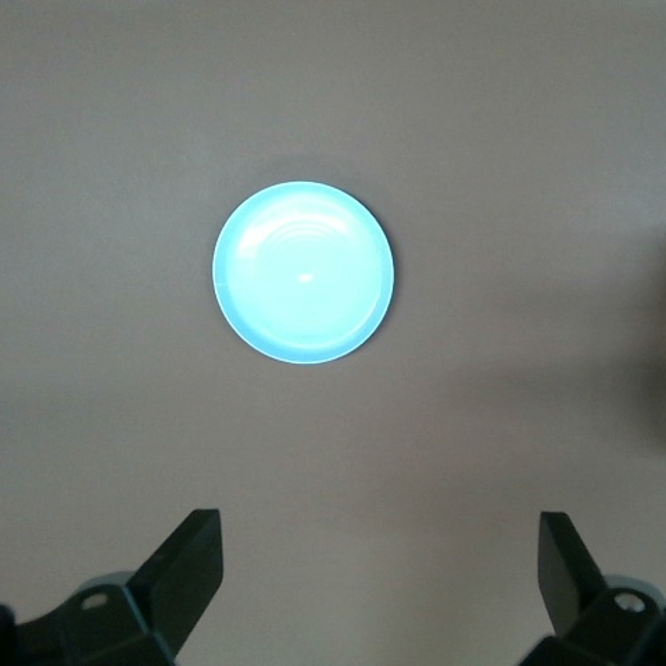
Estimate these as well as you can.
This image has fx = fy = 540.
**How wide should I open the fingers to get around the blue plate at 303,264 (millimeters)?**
Looks like 187 millimeters.

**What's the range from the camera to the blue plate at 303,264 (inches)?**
Looks like 22 inches.

